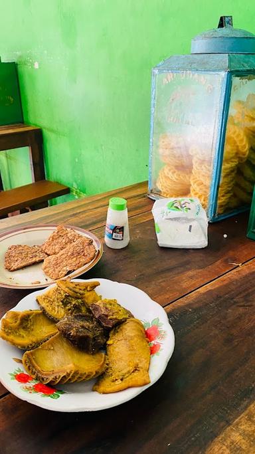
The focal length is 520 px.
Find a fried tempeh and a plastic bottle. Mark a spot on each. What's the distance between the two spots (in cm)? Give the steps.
Fried tempeh: at (70, 258), depth: about 84.8 cm
Plastic bottle: at (117, 224), depth: about 90.0 cm
Offset in the image plane: about 9.5 cm
Depth offset = 90.0 - 84.8 = 5.2 cm
Straight-line distance = sqrt(offset in the image plane^2 + depth offset^2) = sqrt(9.5^2 + 5.2^2) = 10.8 cm
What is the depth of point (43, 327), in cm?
68.2
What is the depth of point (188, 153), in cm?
100.2
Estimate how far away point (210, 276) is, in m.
0.835
